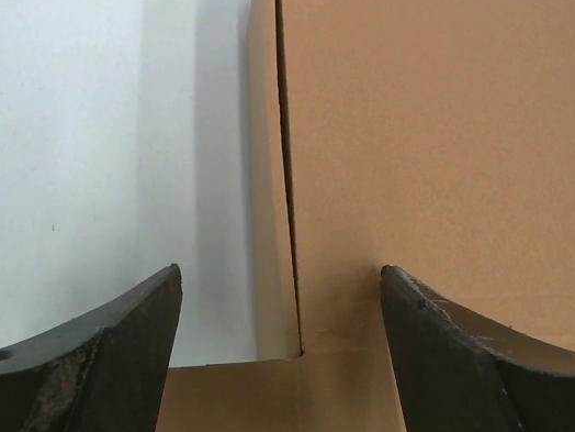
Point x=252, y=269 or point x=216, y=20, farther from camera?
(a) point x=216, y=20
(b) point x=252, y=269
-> (a)
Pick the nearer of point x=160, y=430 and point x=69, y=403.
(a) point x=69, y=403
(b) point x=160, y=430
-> (a)
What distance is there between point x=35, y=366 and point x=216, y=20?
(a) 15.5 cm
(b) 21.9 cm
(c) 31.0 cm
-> (b)
